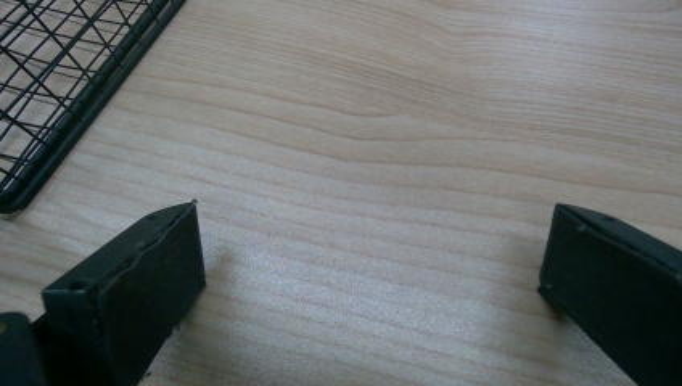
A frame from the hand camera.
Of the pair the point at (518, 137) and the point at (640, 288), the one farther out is the point at (518, 137).
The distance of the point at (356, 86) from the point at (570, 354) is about 4.1 inches.
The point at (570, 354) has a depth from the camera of 3.4 inches.
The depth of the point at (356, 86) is 5.0 inches.
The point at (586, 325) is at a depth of 2.8 inches.
